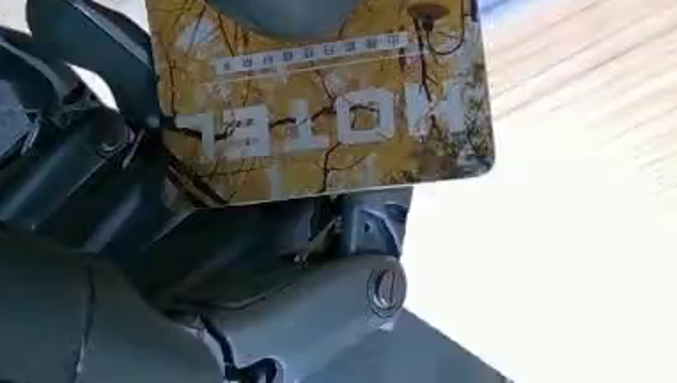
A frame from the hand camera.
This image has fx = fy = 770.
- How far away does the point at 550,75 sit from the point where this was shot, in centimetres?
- ~23.6 centimetres
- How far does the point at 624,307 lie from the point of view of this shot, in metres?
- ~0.353 metres
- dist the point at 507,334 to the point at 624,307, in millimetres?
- ~54 millimetres
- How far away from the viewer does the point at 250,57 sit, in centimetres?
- ~12.2 centimetres
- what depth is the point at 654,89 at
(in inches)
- ~9.6 inches
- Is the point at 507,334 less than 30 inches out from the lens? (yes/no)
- yes
